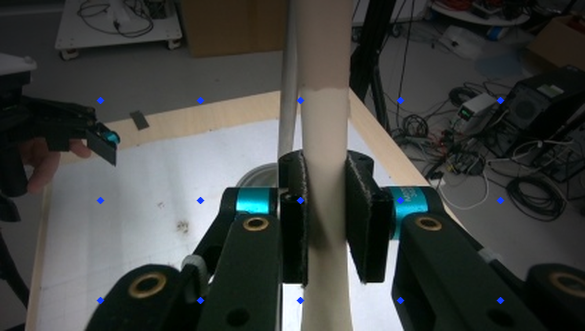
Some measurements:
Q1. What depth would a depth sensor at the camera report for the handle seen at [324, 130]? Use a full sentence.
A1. The handle seen at [324, 130] lies at roughly 0.09 m from the camera.

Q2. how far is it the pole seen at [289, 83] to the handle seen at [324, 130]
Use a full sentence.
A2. The estimated distance from the handle seen at [324, 130] to the pole seen at [289, 83] is 0.21 m.

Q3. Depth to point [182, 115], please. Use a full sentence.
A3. The estimated depth of point [182, 115] from the camera is 0.59 m.

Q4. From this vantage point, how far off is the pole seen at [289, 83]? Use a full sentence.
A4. The range from the camera to the pole seen at [289, 83] is 0.28 m.

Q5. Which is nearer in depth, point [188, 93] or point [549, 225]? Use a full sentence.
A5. From the camera's viewpoint, the closer of point [188, 93] and point [549, 225] is point [549, 225].

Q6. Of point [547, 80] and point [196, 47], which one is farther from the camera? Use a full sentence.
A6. Of point [196, 47] and point [547, 80], the one sitting further away is point [196, 47].

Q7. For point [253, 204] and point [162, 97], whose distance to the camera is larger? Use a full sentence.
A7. Of point [253, 204] and point [162, 97], the more distant from the viewpoint is point [162, 97].

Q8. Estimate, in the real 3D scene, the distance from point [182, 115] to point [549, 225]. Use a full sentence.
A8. In the real scene, point [182, 115] and point [549, 225] are separated by 1.55 m, point to point.

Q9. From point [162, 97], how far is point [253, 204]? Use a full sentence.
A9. The direct distance between point [162, 97] and point [253, 204] works out to 1.66 m.

